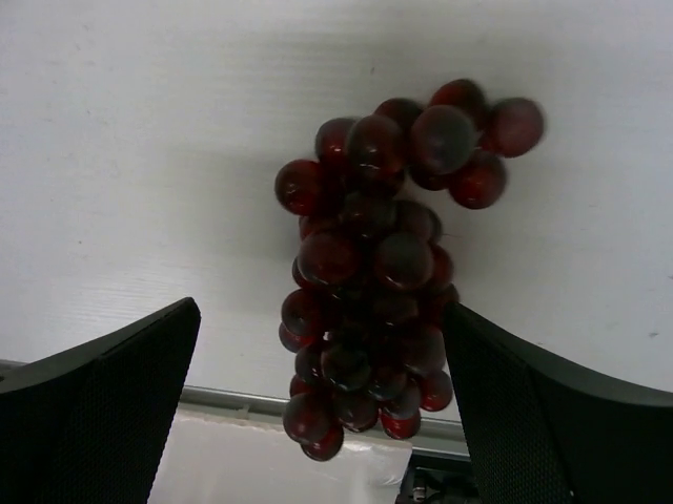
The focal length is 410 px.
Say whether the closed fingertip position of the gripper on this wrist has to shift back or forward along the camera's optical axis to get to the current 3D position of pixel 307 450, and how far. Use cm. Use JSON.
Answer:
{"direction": "forward", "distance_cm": 2.3}

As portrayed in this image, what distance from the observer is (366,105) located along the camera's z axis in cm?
14.6

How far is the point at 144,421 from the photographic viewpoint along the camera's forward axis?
0.350 ft

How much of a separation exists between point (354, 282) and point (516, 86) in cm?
8.5

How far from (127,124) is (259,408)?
220mm

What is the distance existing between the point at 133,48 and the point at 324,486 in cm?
36.7

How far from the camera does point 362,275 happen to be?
145 millimetres

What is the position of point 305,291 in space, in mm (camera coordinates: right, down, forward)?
(-13, 13, 166)

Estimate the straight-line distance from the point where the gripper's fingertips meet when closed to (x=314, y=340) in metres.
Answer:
0.03

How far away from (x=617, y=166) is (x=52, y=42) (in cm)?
20.9

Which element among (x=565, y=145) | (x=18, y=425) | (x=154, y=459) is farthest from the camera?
(x=565, y=145)

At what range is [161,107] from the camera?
156mm

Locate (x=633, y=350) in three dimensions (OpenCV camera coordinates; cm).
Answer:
(15.5, 4.8, 21.3)

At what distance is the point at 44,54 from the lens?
0.15 meters

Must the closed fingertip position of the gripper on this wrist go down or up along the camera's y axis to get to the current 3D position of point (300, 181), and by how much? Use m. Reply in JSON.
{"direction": "up", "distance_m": 0.042}

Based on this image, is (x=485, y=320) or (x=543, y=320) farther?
(x=543, y=320)

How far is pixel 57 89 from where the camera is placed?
6.18 inches

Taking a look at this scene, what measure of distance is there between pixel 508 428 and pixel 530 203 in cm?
10.2

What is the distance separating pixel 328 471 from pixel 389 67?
0.33 m

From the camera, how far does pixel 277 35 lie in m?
0.13

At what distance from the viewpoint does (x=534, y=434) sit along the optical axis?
0.262 feet

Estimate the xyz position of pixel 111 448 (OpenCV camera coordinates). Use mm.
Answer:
(-50, 43, 91)

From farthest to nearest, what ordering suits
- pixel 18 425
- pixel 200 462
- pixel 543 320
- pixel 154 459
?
pixel 200 462 → pixel 543 320 → pixel 154 459 → pixel 18 425

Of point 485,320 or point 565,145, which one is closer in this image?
point 485,320

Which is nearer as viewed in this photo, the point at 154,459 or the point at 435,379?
the point at 154,459

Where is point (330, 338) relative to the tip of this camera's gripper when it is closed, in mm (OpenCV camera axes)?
(4, 15, 14)

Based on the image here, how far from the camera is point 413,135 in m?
0.12
